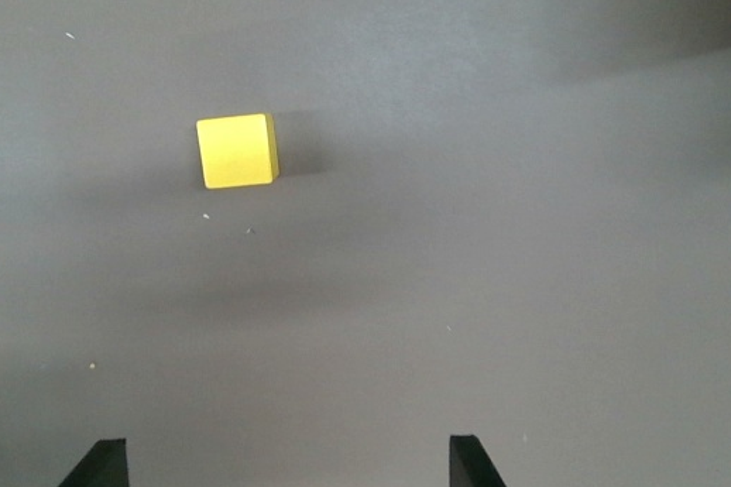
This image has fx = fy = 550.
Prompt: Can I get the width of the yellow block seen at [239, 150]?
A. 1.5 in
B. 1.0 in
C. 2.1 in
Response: C.

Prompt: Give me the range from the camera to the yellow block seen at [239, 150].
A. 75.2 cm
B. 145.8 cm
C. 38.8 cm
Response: C.

